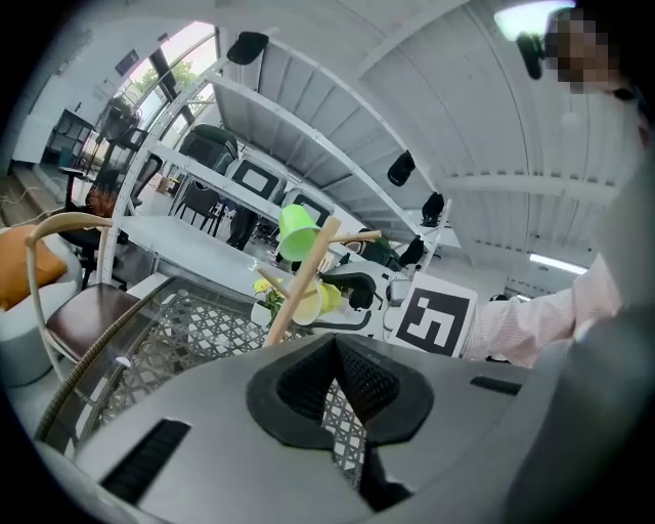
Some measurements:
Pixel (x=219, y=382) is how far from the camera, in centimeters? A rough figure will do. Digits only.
5
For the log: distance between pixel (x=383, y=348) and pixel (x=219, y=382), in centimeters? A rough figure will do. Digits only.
9
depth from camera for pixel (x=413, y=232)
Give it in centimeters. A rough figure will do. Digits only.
111
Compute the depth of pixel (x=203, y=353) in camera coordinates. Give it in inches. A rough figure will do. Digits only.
9
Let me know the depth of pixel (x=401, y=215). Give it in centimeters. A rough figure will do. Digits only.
98
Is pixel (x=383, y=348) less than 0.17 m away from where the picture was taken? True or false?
True
